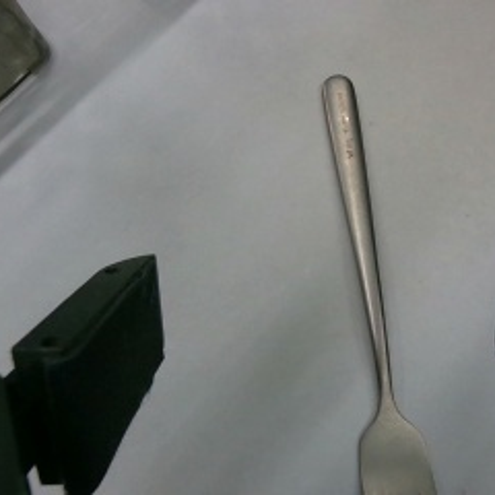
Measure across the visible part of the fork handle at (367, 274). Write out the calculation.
Actual size ~ 12.8 cm
Opposite edges: (335, 77), (389, 401)
Size in pixels = sqrt((389 - 335)**2 + (401 - 77)**2) = 328 px
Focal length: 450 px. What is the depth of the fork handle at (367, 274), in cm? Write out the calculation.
Distance from the camera = focal length * actual size / size in pixels = 450 * 12.8 / 328 = 17.6 cm
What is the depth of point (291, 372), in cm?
15.8
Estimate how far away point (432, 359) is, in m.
0.159
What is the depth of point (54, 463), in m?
0.065
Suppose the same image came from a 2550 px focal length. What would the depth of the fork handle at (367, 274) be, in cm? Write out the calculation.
Distance from the camera = focal length * actual size / size in pixels = 2550 * 12.8 / 328 = 99.5 cm
